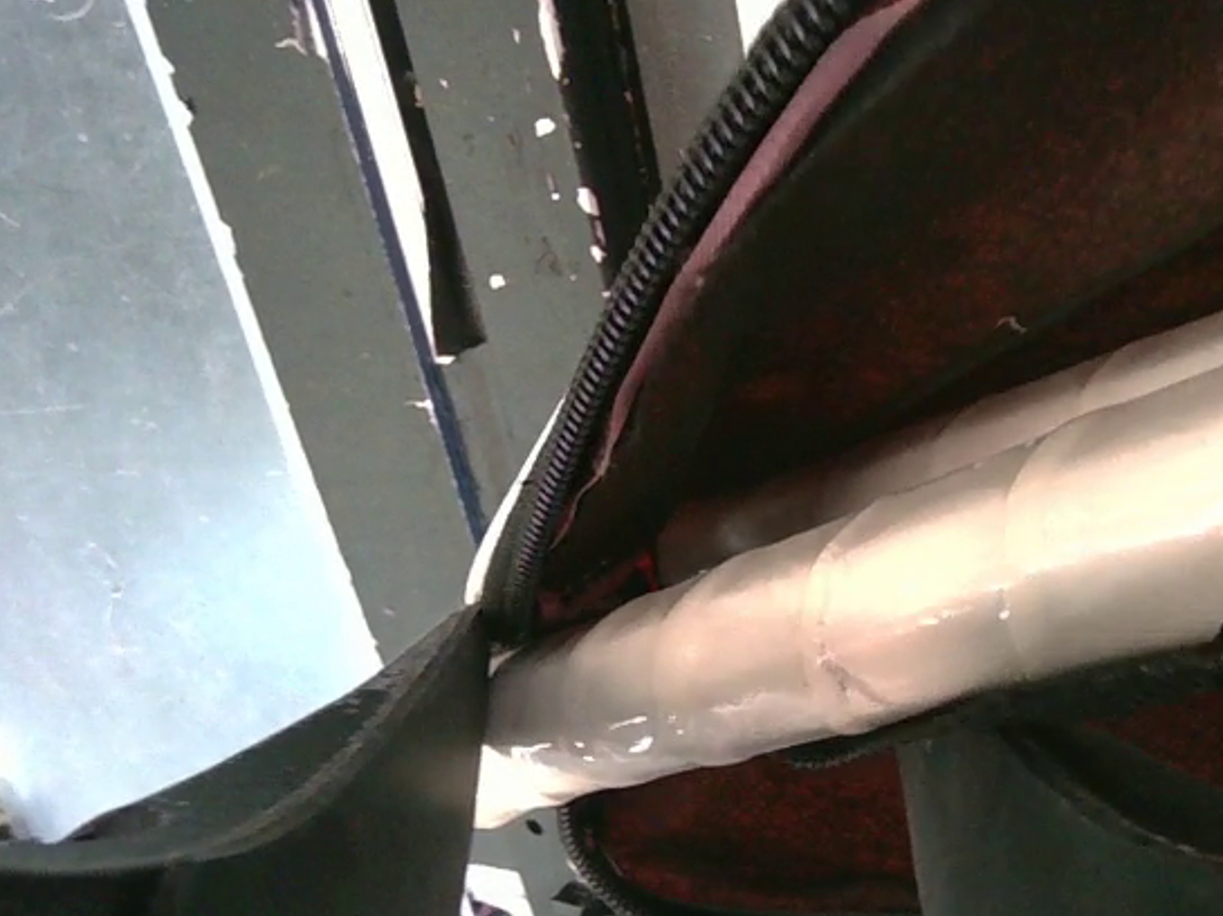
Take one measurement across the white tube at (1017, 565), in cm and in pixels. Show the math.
Actual span ≈ 2.1 cm
Edges: (979, 463), (1056, 669)
Apparent span = √((1056 - 979)² + (669 - 463)²) = 220 px
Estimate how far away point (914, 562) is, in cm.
9.3
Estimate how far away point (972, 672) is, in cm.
9.1
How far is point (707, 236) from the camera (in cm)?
9.5
